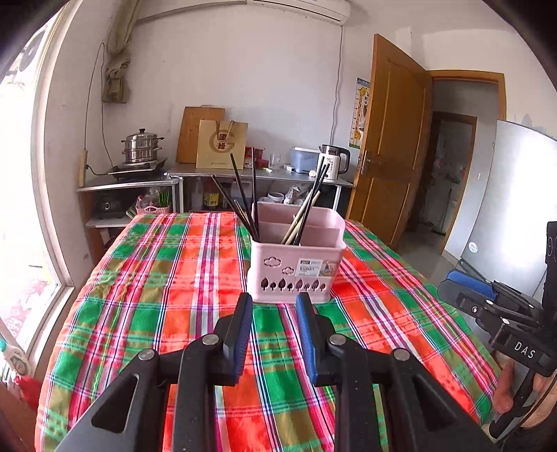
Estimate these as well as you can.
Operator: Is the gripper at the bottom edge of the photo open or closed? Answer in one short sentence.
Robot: The gripper is open.
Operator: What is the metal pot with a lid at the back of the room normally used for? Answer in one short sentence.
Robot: It is normally used for cooking food.
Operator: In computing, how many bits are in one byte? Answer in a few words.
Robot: Eight bits
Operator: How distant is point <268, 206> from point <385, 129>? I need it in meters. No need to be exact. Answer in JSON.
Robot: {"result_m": 1.4}
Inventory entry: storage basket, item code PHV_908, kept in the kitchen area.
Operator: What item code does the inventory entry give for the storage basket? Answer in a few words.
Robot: PHV_908
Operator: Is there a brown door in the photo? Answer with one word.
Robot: Yes
